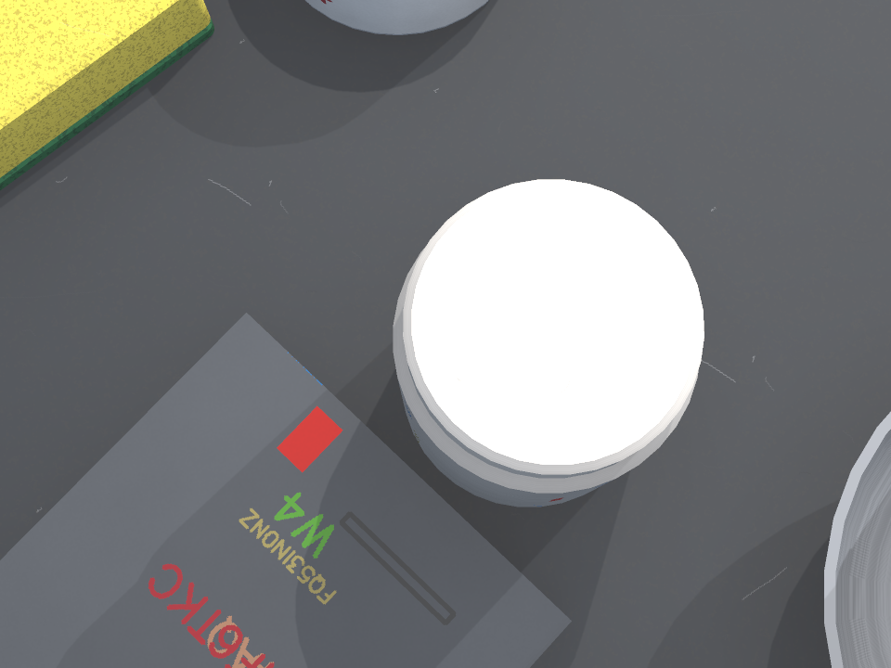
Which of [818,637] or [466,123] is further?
[466,123]

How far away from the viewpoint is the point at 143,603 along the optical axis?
0.341 metres

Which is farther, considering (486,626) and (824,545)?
(824,545)

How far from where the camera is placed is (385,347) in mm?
373

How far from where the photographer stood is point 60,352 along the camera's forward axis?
373 mm

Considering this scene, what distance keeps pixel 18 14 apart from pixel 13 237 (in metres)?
0.068

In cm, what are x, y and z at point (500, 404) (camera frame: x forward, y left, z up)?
(27.4, -1.2, -1.6)

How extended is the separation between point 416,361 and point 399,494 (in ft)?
0.269

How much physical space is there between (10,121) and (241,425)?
110mm

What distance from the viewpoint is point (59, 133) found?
377 millimetres

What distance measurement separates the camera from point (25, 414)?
369mm

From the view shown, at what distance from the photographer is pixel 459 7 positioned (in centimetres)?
38.0

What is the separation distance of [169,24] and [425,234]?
10.0 centimetres

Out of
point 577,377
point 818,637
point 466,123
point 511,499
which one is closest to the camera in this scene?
point 577,377

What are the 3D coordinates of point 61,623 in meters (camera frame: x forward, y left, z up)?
(0.340, 0.107, -0.081)

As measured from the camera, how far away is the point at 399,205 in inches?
15.02

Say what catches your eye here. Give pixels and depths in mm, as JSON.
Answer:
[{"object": "jar", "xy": [547, 341], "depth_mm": 277}]

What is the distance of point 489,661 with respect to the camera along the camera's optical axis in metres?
0.339
